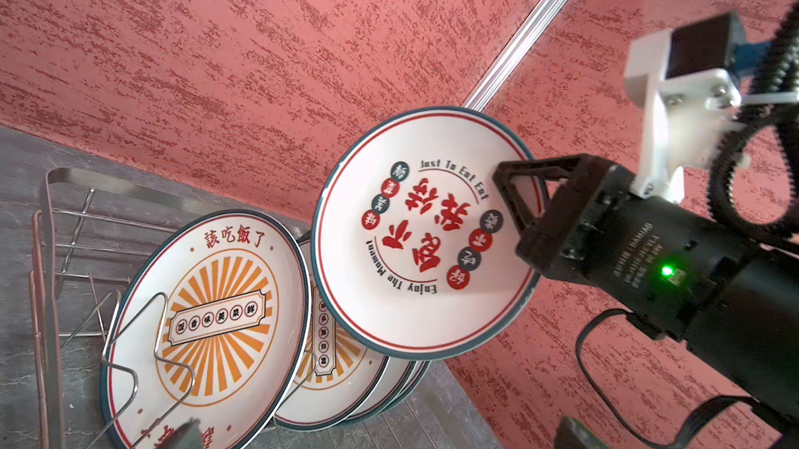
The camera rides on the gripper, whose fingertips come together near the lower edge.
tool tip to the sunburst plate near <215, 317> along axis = 6.3 inches
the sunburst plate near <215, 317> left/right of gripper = left
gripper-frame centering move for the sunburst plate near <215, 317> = left by 4.8 inches, down by 3.4 inches
